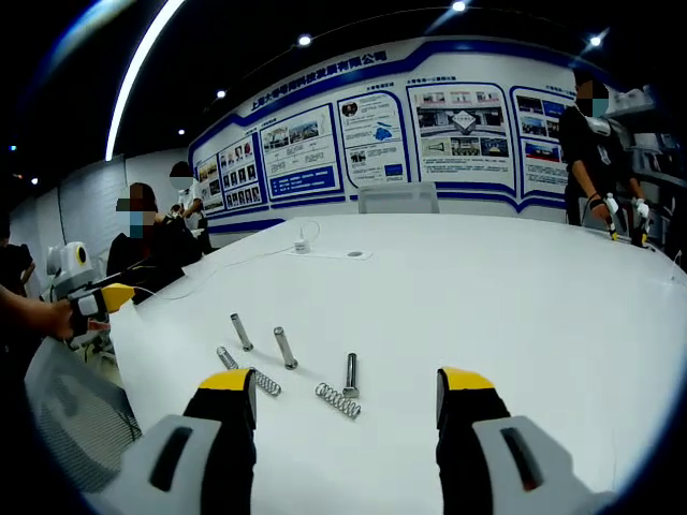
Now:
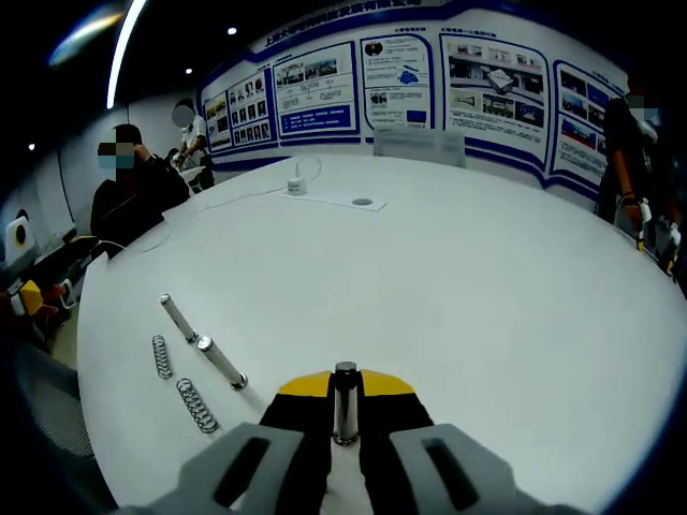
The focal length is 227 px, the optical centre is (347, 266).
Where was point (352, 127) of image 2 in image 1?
[337, 186]
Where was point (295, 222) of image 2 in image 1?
[308, 272]
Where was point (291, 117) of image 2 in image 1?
[279, 180]
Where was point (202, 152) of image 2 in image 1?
[199, 215]
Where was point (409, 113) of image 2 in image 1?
[387, 167]
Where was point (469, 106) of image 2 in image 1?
[440, 152]
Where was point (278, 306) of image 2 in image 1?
[311, 322]
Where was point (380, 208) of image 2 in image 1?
[369, 257]
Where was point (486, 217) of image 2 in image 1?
[452, 250]
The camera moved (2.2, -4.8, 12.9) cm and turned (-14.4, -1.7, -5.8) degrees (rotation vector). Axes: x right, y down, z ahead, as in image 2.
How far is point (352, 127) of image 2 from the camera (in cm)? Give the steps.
Same point in image 1: (337, 186)
Lens distortion: too large to triangulate
Depth by eye: about 199.8 cm
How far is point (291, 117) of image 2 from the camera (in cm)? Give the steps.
Same point in image 1: (279, 180)
Lens distortion: too large to triangulate
Depth by eye: about 226.3 cm
